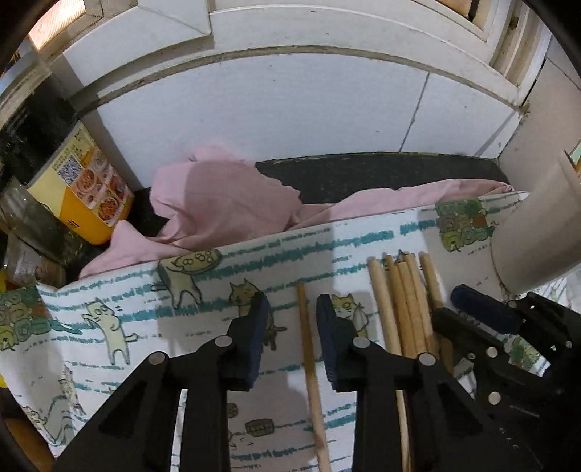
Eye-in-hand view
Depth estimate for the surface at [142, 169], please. 145 mm
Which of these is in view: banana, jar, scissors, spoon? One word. Jar
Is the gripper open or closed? Partly open
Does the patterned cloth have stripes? Yes, it has teal stripes.
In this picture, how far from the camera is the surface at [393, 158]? 181 mm
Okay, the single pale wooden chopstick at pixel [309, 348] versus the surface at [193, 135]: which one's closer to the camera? the single pale wooden chopstick at pixel [309, 348]
